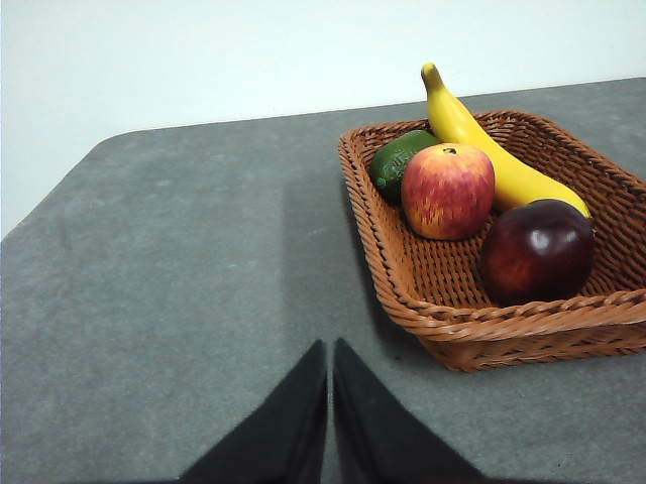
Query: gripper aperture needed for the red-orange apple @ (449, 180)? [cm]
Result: Approximately 6.6 cm.
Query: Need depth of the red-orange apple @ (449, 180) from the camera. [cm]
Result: Approximately 32.2 cm.
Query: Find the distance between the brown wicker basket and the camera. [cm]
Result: Approximately 30.9 cm.
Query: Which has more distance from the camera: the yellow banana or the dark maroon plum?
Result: The yellow banana.
